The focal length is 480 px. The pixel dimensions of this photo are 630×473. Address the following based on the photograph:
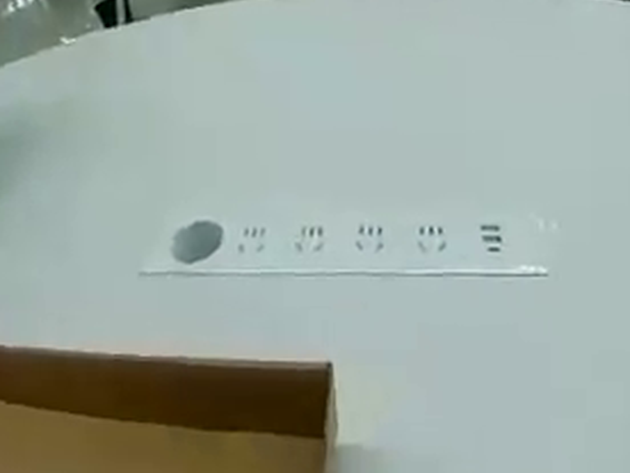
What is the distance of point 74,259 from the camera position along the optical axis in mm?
381

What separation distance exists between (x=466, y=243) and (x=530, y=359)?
98 millimetres

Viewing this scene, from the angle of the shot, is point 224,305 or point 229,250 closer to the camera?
point 224,305

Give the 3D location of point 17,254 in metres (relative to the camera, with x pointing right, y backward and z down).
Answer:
(-0.287, -0.402, 0.011)

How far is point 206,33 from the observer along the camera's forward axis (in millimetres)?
701

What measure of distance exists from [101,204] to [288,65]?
0.278 m

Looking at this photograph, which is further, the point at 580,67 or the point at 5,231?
the point at 580,67

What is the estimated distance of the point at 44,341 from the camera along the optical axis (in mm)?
323

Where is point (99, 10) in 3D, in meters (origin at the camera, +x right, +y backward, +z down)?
(-1.568, -3.044, -1.727)

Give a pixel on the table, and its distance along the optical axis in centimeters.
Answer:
(489, 140), 40.4 centimeters

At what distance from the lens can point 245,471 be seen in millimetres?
194

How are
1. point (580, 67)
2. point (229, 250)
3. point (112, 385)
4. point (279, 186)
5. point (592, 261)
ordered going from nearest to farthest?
1. point (112, 385)
2. point (592, 261)
3. point (229, 250)
4. point (279, 186)
5. point (580, 67)

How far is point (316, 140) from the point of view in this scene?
0.436 meters

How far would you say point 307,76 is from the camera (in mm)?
529

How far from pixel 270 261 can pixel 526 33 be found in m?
0.483

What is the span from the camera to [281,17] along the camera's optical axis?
693mm

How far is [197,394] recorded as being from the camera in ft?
0.667

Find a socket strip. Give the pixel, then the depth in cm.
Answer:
(354, 243), 34.1 cm

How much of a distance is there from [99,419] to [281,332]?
125 mm
